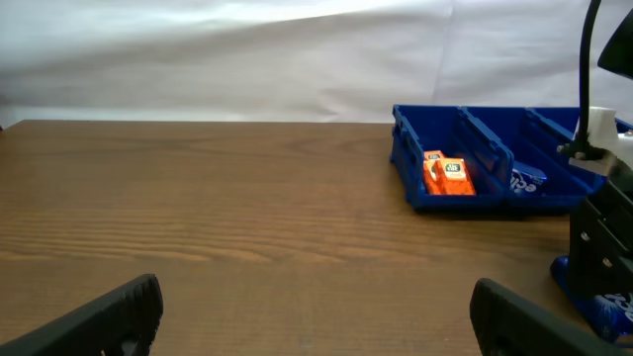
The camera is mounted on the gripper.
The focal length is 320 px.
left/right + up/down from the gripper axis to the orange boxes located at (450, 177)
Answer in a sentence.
The gripper should go 15.1 centimetres right and 9.6 centimetres down.
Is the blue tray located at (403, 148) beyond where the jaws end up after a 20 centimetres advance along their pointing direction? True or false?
true
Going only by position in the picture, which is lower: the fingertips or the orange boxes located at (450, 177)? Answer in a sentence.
The fingertips are lower in the picture.
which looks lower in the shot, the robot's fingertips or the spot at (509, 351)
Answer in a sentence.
The spot at (509, 351) is lower in the shot.
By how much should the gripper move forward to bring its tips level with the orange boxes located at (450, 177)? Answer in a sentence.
I'd say 28.4 centimetres.
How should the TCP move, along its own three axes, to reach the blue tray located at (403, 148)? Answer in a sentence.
The hand-frame displacement from the fingertips to the blue tray located at (403, 148) is 10.0 centimetres right, 7.8 centimetres down and 32.7 centimetres forward.
